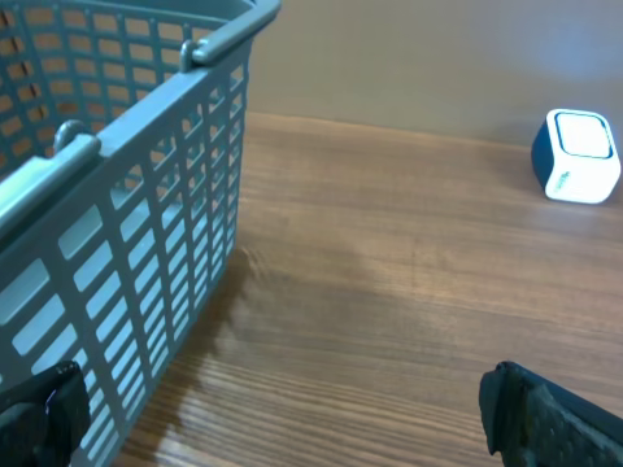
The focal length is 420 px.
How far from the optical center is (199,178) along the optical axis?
304mm

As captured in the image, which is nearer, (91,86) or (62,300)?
(62,300)

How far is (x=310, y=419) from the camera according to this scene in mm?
365

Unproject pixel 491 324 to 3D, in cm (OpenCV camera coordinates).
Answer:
(19.0, 9.7, 45.4)

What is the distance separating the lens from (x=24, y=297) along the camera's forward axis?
0.168m

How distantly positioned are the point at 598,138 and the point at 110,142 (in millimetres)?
678

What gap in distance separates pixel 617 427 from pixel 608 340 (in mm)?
471

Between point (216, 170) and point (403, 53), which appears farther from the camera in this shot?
point (403, 53)

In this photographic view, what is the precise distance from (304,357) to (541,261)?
32.9 centimetres

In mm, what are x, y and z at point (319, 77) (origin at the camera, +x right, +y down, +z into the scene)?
(13, -265, 716)

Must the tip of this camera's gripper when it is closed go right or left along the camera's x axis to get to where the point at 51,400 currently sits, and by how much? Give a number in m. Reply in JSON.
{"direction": "left", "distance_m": 0.046}

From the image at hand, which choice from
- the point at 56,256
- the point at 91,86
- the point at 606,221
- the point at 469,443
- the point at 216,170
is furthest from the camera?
the point at 606,221

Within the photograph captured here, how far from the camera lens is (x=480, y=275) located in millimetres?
506

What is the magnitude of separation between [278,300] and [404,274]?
152 mm

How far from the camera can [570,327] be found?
0.459 meters

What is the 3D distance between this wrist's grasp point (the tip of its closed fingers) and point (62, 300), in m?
0.138

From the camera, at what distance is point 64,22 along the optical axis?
14.94 inches

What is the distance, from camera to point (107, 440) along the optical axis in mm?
277

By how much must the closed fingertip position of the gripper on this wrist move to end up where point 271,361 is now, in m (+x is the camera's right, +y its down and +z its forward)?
(-0.033, 0.089, 0.308)

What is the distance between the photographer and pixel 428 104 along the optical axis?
719 mm

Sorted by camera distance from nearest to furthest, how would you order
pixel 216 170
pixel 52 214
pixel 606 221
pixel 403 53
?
pixel 52 214, pixel 216 170, pixel 606 221, pixel 403 53

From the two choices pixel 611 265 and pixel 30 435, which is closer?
pixel 30 435

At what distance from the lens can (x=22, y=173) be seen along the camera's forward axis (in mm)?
135

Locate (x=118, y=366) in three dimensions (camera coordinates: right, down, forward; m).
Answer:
(-0.122, 0.084, 0.260)

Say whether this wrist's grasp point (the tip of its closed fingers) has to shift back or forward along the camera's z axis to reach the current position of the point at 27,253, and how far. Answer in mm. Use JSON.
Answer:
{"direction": "forward", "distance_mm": 49}

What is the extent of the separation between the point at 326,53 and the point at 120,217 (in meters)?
0.573

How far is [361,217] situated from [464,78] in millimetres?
309
